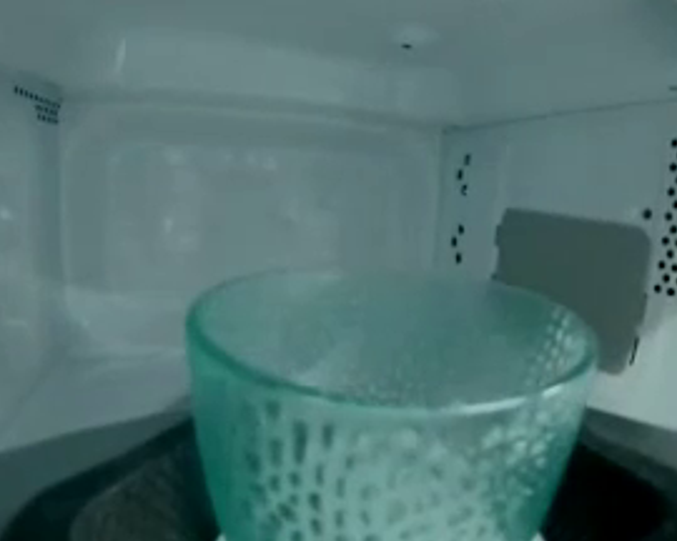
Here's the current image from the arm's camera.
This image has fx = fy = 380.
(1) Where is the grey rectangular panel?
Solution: On the right inner wall
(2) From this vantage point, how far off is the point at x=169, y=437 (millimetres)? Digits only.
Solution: 70
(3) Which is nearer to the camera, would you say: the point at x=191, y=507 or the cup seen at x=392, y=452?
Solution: cup seen at x=392, y=452
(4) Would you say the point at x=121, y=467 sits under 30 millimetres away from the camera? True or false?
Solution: false
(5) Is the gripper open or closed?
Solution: Can't tell; no gripper is clearly visible
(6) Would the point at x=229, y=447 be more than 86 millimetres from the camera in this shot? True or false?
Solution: false
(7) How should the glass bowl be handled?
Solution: Grip it gently and keep it upright, as glass can break and may be hot.
